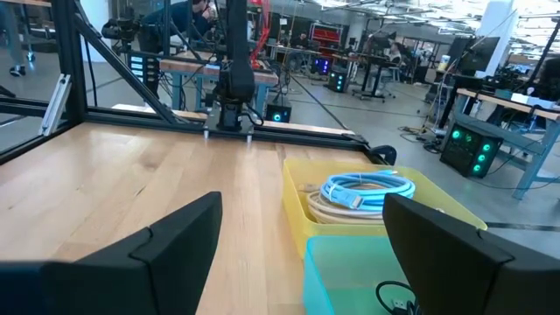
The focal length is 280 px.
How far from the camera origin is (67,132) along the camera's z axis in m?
0.609

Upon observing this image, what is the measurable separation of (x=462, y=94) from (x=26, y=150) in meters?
4.079

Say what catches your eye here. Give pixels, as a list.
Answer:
- blue coil (367, 189)
- beige cable (325, 207)

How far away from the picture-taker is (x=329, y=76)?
4855 mm

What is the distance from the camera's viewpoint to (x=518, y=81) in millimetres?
3169

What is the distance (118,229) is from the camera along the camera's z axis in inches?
14.13

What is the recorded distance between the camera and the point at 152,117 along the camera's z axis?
72.0 cm

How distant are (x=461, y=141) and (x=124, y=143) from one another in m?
3.348

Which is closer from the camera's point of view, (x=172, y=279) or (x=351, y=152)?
(x=172, y=279)

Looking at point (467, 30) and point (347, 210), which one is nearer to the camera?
point (347, 210)

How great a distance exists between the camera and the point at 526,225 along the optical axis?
221.5 cm

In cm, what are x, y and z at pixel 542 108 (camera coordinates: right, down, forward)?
(236.1, -43.1, 252.8)

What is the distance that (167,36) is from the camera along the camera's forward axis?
1.955 meters

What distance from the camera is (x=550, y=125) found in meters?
2.497

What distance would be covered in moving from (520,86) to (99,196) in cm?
410.8

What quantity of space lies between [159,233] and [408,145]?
3932 mm

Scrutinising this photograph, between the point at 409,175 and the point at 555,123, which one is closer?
the point at 409,175

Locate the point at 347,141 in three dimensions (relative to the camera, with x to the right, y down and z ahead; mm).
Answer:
(188, -43, 780)
